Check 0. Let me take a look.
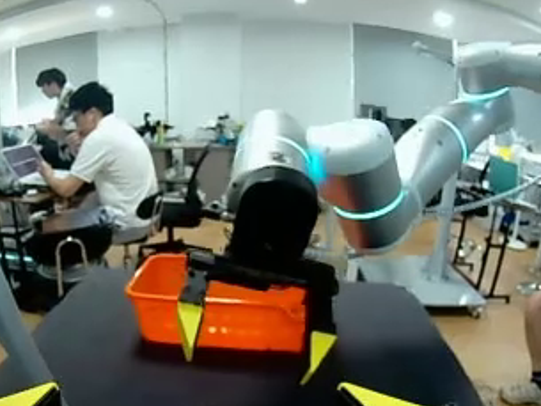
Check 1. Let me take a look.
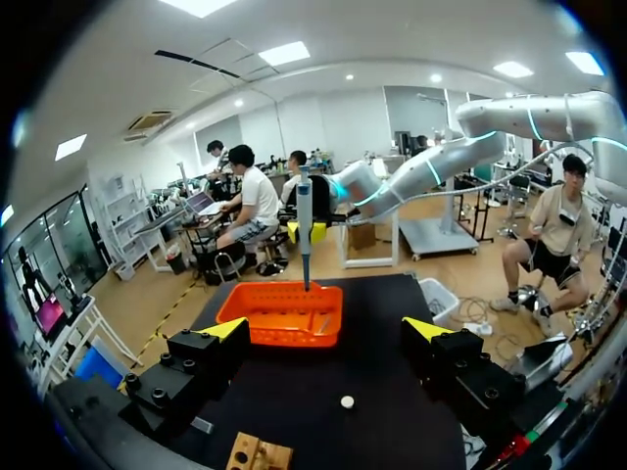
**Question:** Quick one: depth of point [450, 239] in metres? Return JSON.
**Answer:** {"answer_m": 2.0}

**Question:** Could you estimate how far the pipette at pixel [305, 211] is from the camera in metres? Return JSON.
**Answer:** {"answer_m": 0.3}

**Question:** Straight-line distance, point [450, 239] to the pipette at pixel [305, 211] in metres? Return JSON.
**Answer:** {"answer_m": 2.2}

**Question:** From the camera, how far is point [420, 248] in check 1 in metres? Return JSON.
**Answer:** {"answer_m": 1.9}

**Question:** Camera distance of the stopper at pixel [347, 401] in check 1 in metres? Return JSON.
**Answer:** {"answer_m": 0.3}

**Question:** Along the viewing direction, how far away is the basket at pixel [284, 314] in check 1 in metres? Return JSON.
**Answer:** {"answer_m": 0.5}

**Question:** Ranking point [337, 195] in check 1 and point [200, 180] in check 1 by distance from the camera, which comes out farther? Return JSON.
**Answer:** {"answer": "point [200, 180] in check 1"}

